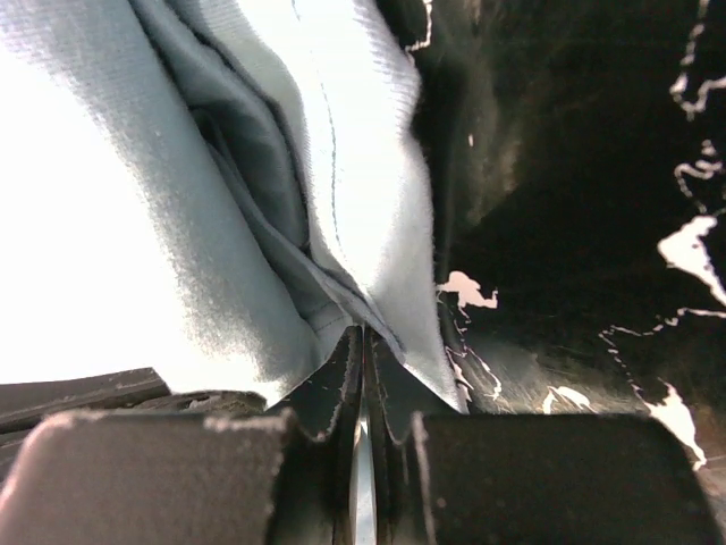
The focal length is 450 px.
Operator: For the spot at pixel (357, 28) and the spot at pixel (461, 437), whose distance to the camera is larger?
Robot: The spot at pixel (357, 28).
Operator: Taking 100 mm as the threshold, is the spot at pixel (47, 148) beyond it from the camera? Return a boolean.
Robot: False
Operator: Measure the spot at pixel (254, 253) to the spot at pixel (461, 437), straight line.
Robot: 81 mm.
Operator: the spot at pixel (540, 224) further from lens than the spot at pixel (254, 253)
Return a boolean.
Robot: False
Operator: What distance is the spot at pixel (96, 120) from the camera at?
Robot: 73 mm.
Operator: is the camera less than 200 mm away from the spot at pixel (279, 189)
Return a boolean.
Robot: True
